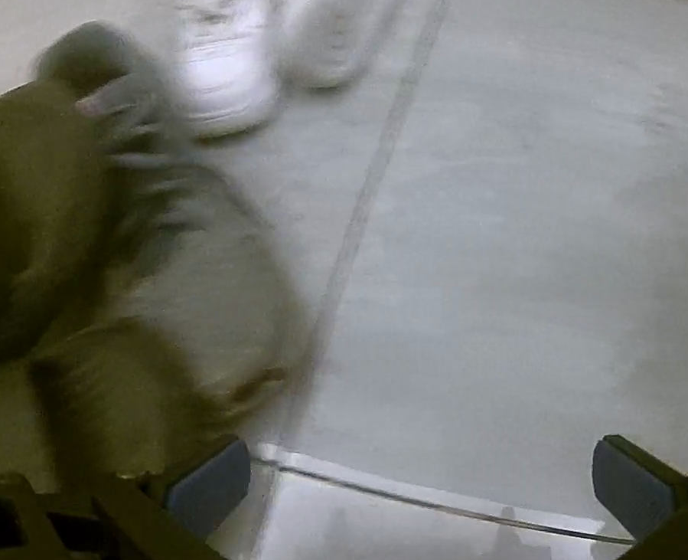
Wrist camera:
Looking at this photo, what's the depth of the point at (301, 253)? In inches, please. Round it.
12in
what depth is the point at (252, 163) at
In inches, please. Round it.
13in
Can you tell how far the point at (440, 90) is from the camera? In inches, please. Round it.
14in
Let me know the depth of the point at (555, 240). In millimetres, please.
288mm
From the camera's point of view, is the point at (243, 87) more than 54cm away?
No
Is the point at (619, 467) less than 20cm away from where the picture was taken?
Yes
